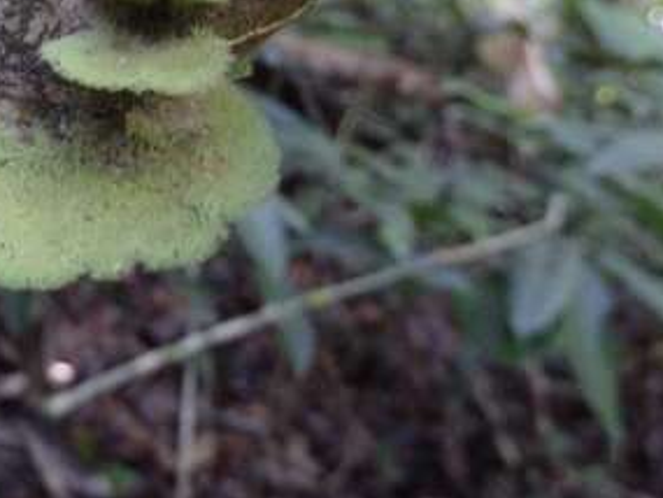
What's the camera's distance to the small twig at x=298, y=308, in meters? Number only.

1.029

